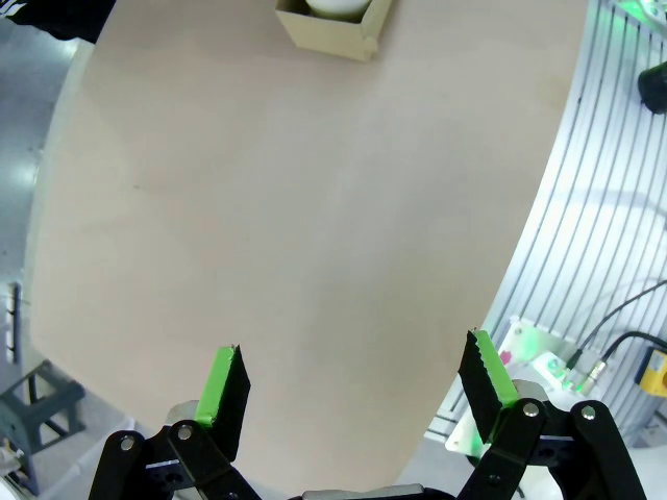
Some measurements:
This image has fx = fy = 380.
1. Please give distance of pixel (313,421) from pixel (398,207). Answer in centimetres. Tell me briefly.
~26.9 centimetres
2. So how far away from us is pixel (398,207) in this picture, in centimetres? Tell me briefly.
About 38.5 centimetres.
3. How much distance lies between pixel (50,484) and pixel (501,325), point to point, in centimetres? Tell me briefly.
Roughly 305.5 centimetres.
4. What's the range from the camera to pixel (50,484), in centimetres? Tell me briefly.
Around 179.7 centimetres.
